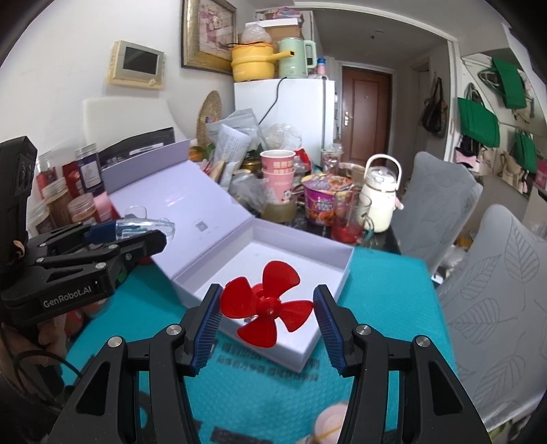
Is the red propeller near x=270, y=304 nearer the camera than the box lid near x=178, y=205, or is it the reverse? Looks like the red propeller.
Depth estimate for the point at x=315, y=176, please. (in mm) It's 566 millimeters away.
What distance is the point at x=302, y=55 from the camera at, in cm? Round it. Roughly 76 centimeters from the viewpoint.
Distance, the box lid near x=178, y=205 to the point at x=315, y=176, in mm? Roughly 372 millimeters.
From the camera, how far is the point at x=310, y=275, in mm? The camera is 377 millimeters from the point at x=310, y=275.
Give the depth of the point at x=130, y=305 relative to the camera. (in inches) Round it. It's roughly 12 inches from the lens.
